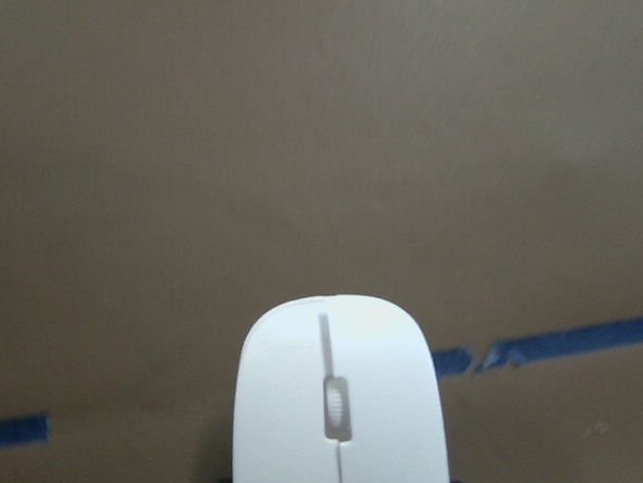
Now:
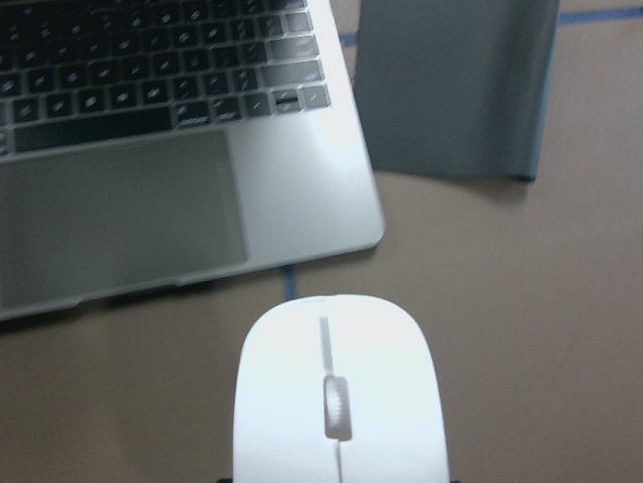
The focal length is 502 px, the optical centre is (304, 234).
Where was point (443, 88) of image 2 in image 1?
out of view
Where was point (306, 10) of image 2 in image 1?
out of view
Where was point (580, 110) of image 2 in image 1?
out of view
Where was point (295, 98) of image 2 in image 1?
out of view
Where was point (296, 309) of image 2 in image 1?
moved
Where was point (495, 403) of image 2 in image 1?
out of view
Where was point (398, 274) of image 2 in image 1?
out of view
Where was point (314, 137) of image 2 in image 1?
out of view
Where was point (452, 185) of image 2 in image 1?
out of view
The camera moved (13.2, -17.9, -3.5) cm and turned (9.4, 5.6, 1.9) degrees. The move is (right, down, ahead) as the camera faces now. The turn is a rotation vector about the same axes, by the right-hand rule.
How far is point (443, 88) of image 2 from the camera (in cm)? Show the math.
Same point in image 1: out of view, so can't triangulate
Depth: about 34.6 cm
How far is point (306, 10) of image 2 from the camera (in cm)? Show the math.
Same point in image 1: out of view, so can't triangulate
Depth: about 34.4 cm
